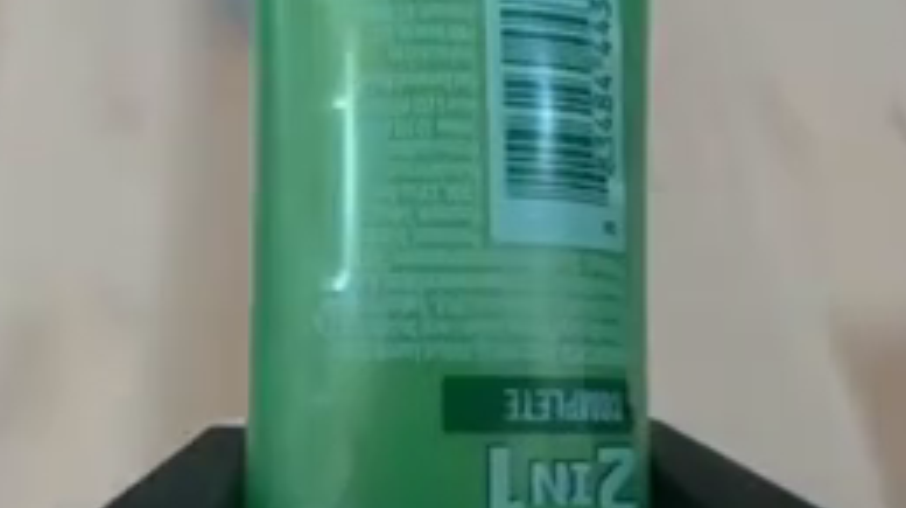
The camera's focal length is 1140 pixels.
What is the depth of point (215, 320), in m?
0.312
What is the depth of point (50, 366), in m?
0.317
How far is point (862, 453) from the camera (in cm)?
24.9
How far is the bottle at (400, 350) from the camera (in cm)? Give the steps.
True size ≈ 3.3 cm
Opposite edges: (250, 350), (645, 350)
Size in the image = 645 - 250 = 395 px
Distance = focal length · true size / size in the image = 1140 · 3.3 / 395 = 9.5 cm
